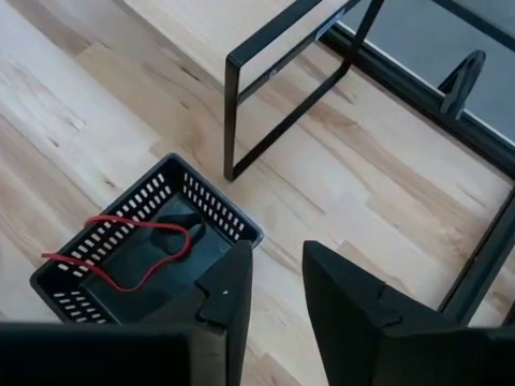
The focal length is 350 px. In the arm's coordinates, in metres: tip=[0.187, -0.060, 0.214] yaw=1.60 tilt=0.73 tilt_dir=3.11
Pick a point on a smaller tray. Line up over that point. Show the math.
Smaller tray: at (172, 191)
Going straight down, the gripper lands at: (245, 304)
Offset right in the picture ≈ -0.072 m
Offset up in the picture ≈ 0.105 m
Picture right, in the arm's axes = (cos(yaw), sin(yaw)) = (cos(1.60), sin(1.60)) = (-0.029, 1.000)
Picture up, in the arm's axes = (-sin(yaw), cos(yaw)) = (-1.000, -0.029)
Move = offset right × picture right + offset up × picture up = -0.072 × (-0.029, 1.000) + 0.105 × (-1.000, -0.029) = (-0.103, -0.075) m
New position = tip + move = (0.187, -0.060) + (-0.103, -0.075) = (0.084, -0.135) m
Length of the move = √((-0.103)² + (-0.075)²) = 0.127 m
Lined up to begin with (within 0.02 m)? 0.127 ≥ 0.02, so no
